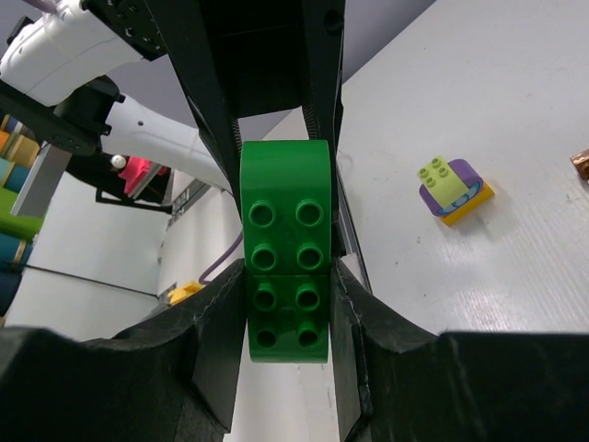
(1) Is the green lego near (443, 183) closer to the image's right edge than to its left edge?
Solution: Yes
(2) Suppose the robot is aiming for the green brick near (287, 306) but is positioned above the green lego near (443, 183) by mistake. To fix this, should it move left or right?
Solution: Left
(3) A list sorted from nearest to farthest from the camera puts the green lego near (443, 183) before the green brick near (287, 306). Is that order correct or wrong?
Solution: Wrong
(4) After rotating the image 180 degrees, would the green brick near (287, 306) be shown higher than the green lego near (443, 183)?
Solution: Yes
